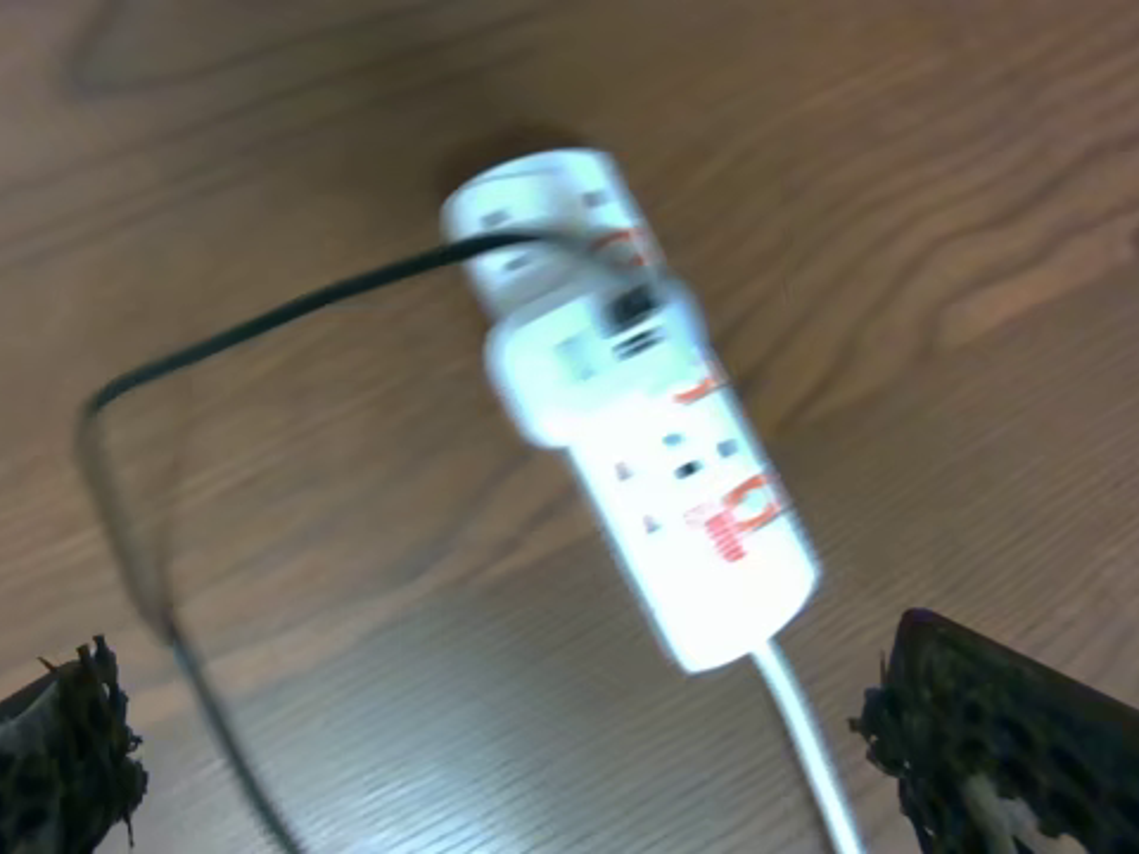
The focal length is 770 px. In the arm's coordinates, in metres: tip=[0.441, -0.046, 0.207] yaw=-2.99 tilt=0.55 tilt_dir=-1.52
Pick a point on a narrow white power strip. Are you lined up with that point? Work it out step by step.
Narrow white power strip: at (606, 371)
Where the gripper would land: (438, 572)
Gap right in the image ≈ 0.054 m
Gap up in the image ≈ 0.072 m
Image right, in the arm's axes = (cos(yaw), sin(yaw)) = (cos(-2.99), sin(-2.99)) = (-0.989, -0.151)
Image up, in the arm's axes = (-sin(yaw), cos(yaw)) = (0.151, -0.989)
Move = gap right × image right + gap up × image up = 0.054 × (-0.989, -0.151) + 0.072 × (0.151, -0.989) = (-0.043, -0.079) m
New position = tip + move = (0.441, -0.046) + (-0.043, -0.079) = (0.398, -0.125) m
Length of the move = √((-0.043)² + (-0.079)²) = 0.090 m
Lined up (within 0.02 m)? 0.090 ≥ 0.02, so no
